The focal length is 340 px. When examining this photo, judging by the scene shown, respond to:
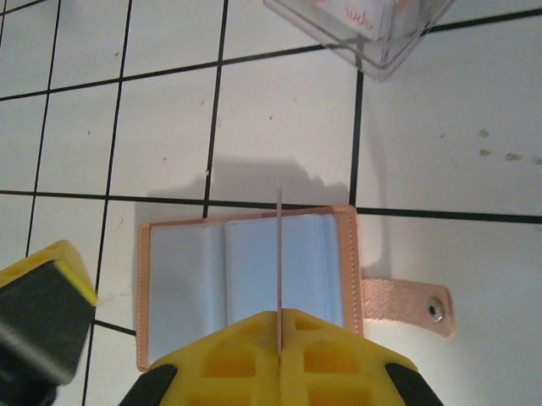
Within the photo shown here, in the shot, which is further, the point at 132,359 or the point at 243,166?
the point at 132,359

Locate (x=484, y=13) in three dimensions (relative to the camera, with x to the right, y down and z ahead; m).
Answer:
(0.109, -0.099, 0.169)

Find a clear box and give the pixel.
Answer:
[356,25]

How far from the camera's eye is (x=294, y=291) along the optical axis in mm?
194

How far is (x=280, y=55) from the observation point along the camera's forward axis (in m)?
0.217

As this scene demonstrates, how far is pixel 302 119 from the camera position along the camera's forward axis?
0.676ft

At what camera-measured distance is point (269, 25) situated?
0.223 metres

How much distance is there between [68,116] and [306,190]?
245 millimetres

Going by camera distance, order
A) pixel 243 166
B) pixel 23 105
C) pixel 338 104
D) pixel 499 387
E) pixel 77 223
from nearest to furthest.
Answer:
pixel 499 387 → pixel 338 104 → pixel 243 166 → pixel 77 223 → pixel 23 105

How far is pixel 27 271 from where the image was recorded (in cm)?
14.7

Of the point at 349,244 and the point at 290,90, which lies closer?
the point at 349,244

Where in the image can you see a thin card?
[279, 245]

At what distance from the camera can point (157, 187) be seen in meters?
0.251

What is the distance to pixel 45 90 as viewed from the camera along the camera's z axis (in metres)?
0.326

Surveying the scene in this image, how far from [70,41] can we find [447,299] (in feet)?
1.233

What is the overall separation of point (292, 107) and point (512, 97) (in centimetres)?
11.5

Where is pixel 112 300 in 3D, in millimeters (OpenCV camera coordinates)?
(-124, 74, 260)

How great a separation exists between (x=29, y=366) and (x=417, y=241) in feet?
0.621

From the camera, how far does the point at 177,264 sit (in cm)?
23.5
